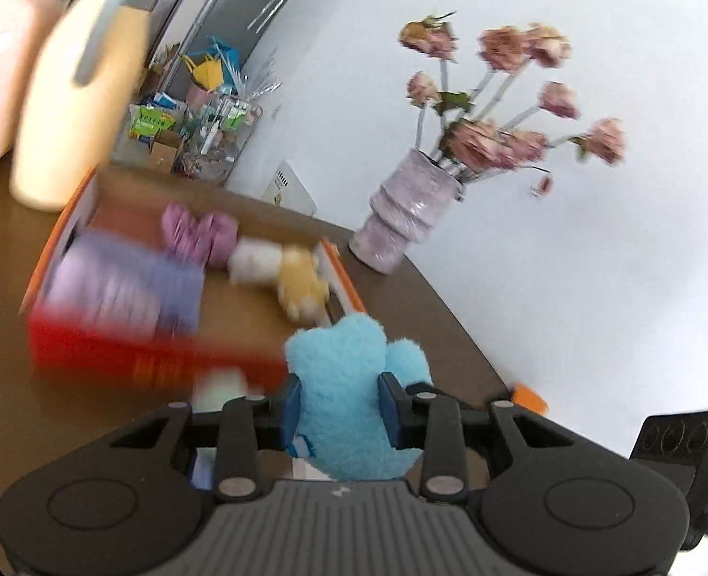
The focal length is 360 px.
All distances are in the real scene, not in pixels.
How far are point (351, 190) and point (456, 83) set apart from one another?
49.5cm

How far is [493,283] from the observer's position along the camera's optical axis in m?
0.739

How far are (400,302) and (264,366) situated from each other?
1.401 feet

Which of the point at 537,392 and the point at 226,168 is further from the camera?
the point at 226,168

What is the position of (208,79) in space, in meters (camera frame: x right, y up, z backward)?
(-0.977, 1.435, -1.982)

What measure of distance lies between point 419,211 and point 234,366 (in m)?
0.479

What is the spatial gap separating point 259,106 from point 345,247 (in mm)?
1595

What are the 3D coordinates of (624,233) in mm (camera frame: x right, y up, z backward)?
(519, 108, -530)

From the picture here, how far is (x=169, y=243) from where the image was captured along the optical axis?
13.21 inches

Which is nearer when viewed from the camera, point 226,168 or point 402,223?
point 402,223

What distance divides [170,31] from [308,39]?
265.9 centimetres

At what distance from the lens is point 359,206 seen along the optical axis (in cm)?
112.1

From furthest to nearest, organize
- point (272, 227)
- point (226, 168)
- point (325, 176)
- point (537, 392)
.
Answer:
point (226, 168)
point (325, 176)
point (537, 392)
point (272, 227)

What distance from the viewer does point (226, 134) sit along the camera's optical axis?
6.019ft

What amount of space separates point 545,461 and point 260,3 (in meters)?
3.107

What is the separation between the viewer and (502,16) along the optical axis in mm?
763

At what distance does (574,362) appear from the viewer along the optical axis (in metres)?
0.580

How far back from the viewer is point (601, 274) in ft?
1.846

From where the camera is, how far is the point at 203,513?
0.048 meters

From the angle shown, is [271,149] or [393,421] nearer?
[393,421]

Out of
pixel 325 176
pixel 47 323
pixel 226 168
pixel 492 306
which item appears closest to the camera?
pixel 47 323

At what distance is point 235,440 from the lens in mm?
75

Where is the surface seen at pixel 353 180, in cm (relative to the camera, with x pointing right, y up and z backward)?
(0.0, 36.1, -116.2)
